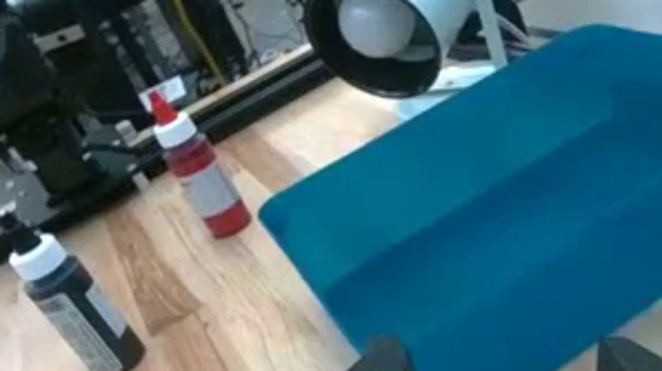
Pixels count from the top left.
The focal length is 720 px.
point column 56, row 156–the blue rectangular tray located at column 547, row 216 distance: 0.491 meters
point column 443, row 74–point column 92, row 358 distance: 0.371 meters
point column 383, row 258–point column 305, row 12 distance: 0.214 meters
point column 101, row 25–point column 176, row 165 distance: 0.780 meters
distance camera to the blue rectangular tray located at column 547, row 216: 0.420 meters
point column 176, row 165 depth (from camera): 0.553 meters
